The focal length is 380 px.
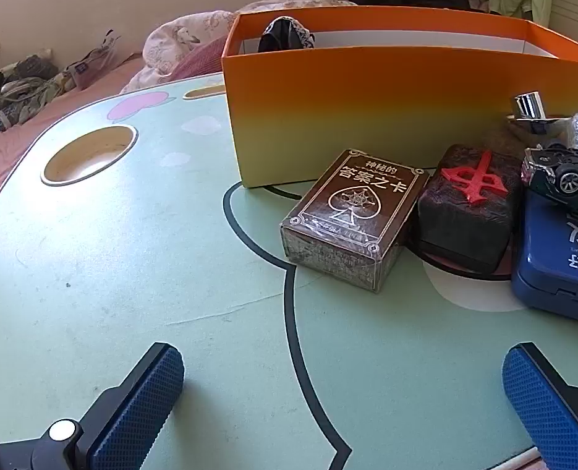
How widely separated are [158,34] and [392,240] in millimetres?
754

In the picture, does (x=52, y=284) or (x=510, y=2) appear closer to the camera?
(x=52, y=284)

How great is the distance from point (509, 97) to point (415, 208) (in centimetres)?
8.8

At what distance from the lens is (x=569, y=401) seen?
0.065 m

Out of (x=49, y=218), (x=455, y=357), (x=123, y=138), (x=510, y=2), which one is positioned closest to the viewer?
(x=455, y=357)

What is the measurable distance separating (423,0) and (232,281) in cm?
121.2

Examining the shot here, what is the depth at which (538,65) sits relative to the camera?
0.147 meters

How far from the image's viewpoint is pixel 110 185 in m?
0.216

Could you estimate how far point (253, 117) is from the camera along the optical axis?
165 mm

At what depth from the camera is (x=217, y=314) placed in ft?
0.453

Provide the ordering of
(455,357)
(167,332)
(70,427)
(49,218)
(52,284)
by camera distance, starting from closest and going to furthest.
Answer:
(70,427), (455,357), (167,332), (52,284), (49,218)

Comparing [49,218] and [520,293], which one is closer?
[520,293]

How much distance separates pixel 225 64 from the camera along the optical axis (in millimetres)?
150

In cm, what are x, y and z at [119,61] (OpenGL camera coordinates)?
(-62.7, 61.3, -117.3)

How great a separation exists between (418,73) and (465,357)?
0.121m

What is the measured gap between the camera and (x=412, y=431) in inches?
3.82

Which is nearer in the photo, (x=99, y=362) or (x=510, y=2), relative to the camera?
(x=99, y=362)

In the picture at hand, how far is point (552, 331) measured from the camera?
0.112 meters

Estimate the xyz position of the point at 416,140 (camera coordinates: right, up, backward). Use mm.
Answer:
(62, 48, -178)

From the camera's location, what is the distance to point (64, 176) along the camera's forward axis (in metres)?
0.238

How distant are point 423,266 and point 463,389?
0.178ft

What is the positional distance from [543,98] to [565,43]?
0.339ft

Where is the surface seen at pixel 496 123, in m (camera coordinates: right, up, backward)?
(0.106, 0.059, -0.171)
